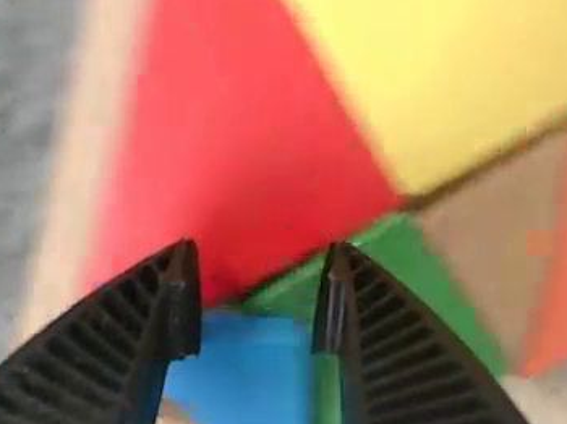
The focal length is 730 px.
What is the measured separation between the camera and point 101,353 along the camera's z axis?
0.328 ft

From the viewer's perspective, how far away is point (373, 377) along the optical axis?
3.90 inches

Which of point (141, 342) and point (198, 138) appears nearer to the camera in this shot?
point (141, 342)

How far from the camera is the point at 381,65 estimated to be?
0.123 meters

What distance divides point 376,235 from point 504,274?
0.077 feet

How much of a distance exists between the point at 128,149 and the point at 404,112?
4.8 cm

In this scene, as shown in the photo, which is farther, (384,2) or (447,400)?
(384,2)

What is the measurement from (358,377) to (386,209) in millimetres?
38

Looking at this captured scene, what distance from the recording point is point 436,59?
0.403 ft

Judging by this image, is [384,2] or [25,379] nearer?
[25,379]

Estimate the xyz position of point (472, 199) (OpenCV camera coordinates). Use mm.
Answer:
(32, -2, 129)

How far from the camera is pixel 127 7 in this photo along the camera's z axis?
120 mm

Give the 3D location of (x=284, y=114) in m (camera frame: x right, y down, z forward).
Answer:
(0.000, -0.017, 0.124)

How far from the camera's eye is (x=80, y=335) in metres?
0.102

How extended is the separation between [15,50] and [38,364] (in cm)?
6.3

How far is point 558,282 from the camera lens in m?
0.133

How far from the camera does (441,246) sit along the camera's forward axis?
0.131m

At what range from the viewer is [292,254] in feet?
0.429

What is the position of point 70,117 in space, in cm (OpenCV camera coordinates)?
(-3.7, -1.6, 12.4)
